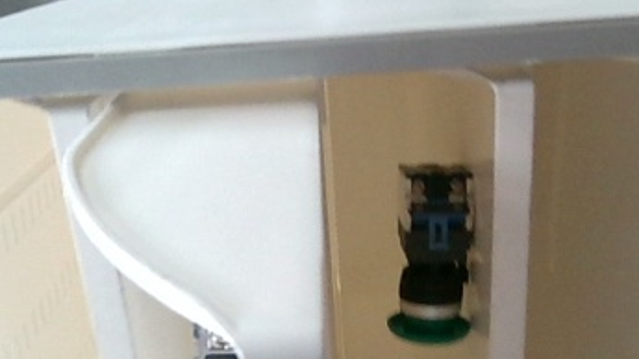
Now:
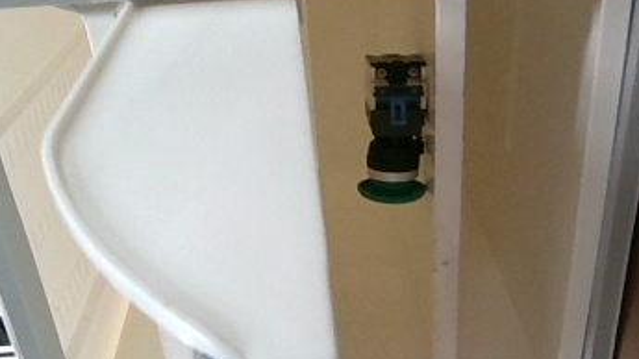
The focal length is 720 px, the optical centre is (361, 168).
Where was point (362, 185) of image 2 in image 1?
[392, 321]
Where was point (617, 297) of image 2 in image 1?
out of view
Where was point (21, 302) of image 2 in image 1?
out of view
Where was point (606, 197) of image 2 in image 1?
out of view
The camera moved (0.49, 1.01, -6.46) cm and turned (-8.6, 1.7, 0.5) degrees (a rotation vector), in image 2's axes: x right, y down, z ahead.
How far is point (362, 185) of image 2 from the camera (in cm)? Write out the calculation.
Same point in image 1: (392, 321)
Lens distortion: small
Without the rotation = (392, 321) rotated by (8.6, -1.7, -0.5) degrees = (371, 210)
Parallax in y = 210 − 185 = 25 px
Pixels from centre = 210 − 168 = 42 px
Depth = (focal length × move down − pixels from centre × move ahead) / parallax = (720 × 1.01 − 42 × (-6.46)) / 25 = (727.2 − (-271.32)) / 25 = 998.52 / 25 = 39.9 cm
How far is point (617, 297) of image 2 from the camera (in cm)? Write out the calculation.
Same point in image 1: out of view, so can't triangulate
Depth by eye ≈ 34.8 cm
